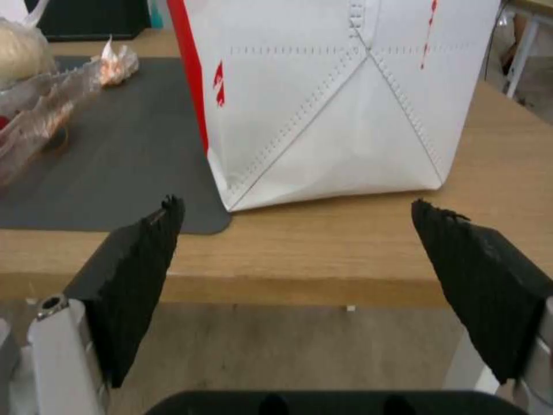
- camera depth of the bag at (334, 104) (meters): 0.204
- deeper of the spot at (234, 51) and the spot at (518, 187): spot at (518, 187)
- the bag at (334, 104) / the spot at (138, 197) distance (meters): 0.188
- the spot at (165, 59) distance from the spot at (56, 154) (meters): 0.284
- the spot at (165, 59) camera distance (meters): 0.535
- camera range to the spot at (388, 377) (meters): 0.925
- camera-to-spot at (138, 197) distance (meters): 0.262
